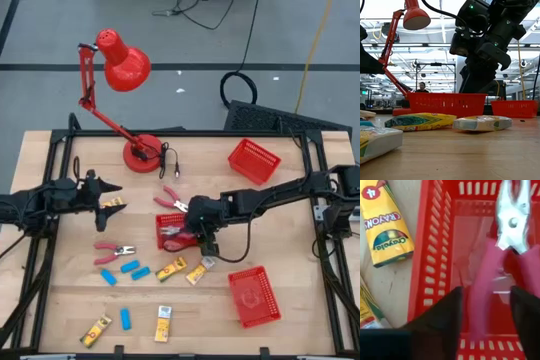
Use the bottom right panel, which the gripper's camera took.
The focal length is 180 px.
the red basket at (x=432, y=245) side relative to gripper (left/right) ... left
